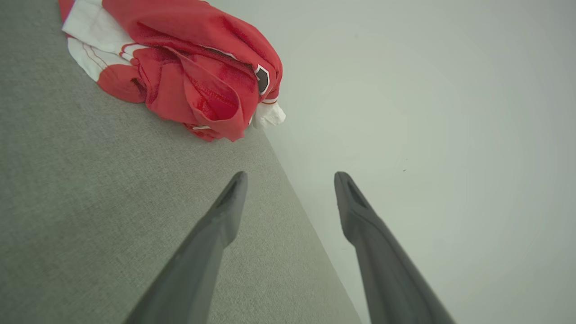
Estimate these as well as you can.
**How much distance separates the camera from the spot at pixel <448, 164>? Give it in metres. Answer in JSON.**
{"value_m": 0.506}

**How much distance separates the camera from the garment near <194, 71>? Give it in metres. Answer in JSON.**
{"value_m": 0.168}

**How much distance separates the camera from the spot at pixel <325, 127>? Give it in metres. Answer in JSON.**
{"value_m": 0.545}

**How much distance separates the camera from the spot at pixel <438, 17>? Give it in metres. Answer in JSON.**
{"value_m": 0.430}

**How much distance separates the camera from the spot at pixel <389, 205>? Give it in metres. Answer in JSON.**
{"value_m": 0.565}

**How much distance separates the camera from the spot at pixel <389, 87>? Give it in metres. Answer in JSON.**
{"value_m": 0.489}

